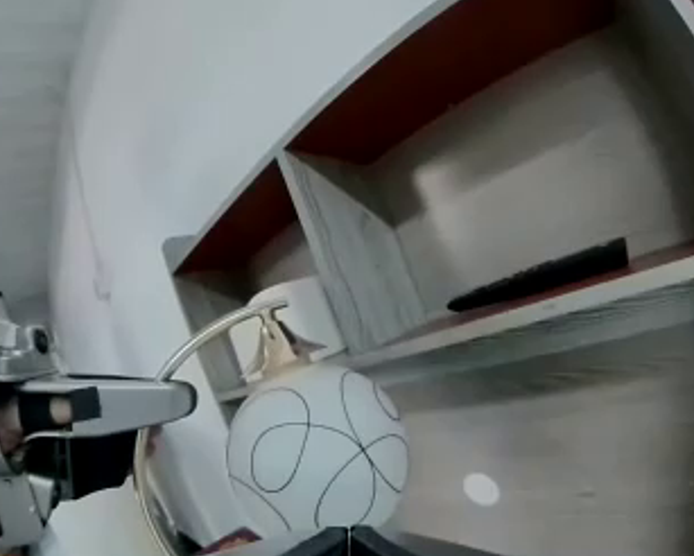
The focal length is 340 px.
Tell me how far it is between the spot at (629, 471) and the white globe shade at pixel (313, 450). Around 33.5 cm
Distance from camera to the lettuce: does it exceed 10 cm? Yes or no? Not in this picture
